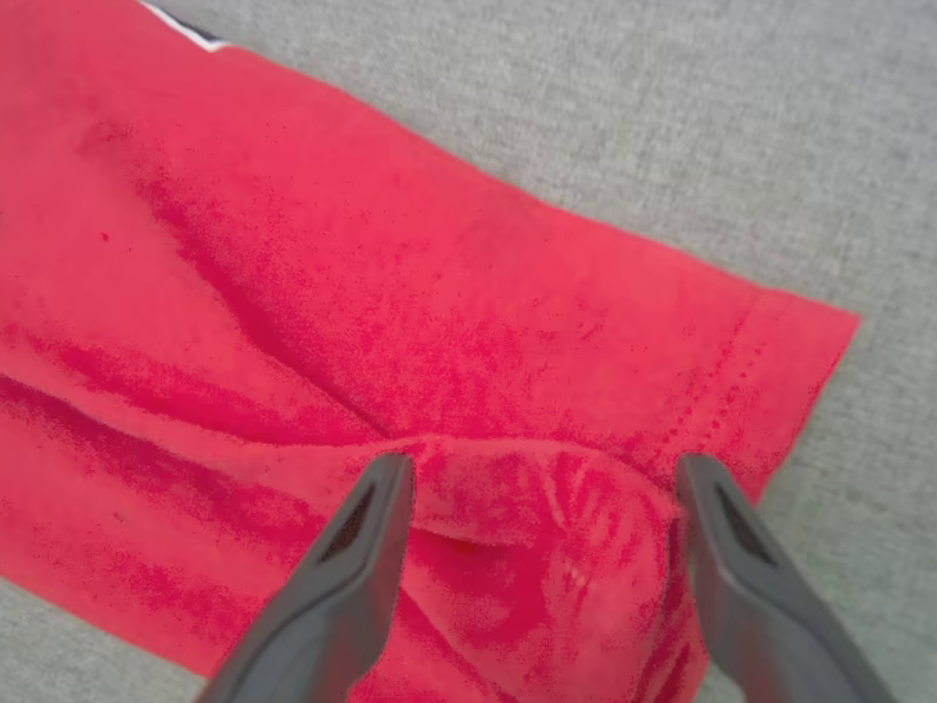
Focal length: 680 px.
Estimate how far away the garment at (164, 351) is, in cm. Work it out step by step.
Physical size ≈ 13.6 cm
Edges: (54, 601), (288, 71)
Size in the image = √((288 − 54)² + (601 − 71)²) = 579 px
Distance from the camera = focal length × physical size ÷ size in the image = 680 × 13.6 ÷ 579 = 16.0 cm
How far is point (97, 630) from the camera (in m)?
0.16
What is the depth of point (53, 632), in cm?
15.9
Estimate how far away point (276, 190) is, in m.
0.15
